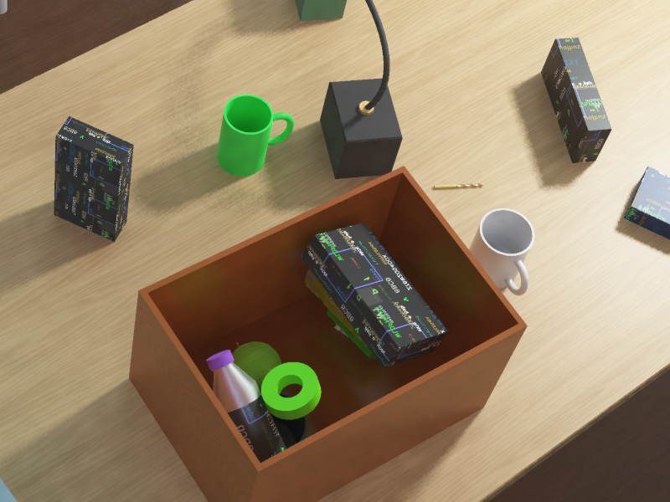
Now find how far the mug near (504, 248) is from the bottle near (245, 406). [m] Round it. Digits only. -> 0.5
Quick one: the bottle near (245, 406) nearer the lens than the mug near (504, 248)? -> Yep
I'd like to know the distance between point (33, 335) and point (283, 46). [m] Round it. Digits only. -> 0.6
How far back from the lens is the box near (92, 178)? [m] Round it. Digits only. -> 2.0
